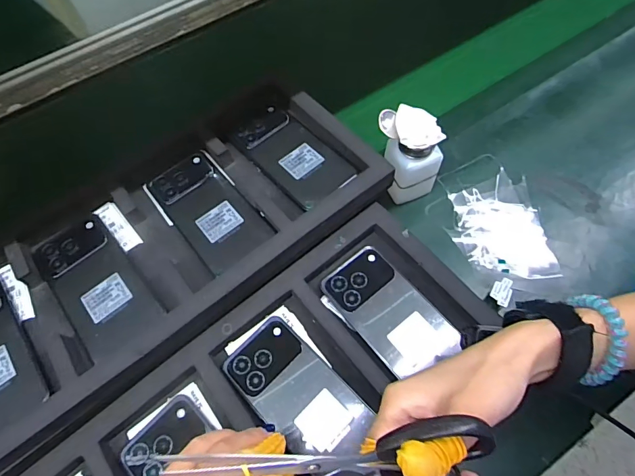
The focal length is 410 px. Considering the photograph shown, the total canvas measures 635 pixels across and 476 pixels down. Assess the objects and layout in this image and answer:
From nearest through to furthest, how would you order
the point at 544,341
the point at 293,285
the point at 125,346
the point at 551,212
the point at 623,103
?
the point at 544,341 → the point at 125,346 → the point at 293,285 → the point at 551,212 → the point at 623,103

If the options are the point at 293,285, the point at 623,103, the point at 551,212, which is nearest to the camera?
the point at 293,285

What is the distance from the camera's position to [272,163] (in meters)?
0.458

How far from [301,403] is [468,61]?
0.570 metres

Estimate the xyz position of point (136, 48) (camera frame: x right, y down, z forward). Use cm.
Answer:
(-31.4, -33.0, 70.5)

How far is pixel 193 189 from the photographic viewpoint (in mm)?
450

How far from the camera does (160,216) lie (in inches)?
17.50

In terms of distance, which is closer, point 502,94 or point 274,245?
point 274,245

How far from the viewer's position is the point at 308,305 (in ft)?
1.332

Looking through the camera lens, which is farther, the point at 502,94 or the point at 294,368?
the point at 502,94

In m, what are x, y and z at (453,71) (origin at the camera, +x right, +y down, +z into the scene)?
(0.208, -0.256, 0.622)

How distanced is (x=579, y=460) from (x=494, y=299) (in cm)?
94.5

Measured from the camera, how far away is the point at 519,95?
592mm

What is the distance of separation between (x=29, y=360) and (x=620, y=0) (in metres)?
0.939

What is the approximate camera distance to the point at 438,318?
0.401 metres

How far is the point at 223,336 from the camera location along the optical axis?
0.393m

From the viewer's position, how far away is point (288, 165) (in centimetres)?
45.4

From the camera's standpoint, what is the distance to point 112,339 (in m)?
0.368

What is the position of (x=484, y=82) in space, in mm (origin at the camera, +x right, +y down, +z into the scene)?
(253, -236, 614)

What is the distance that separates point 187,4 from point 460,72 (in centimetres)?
50.3

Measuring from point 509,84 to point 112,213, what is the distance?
1.889ft

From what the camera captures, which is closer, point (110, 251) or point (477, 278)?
point (110, 251)

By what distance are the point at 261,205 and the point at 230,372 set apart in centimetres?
16.9
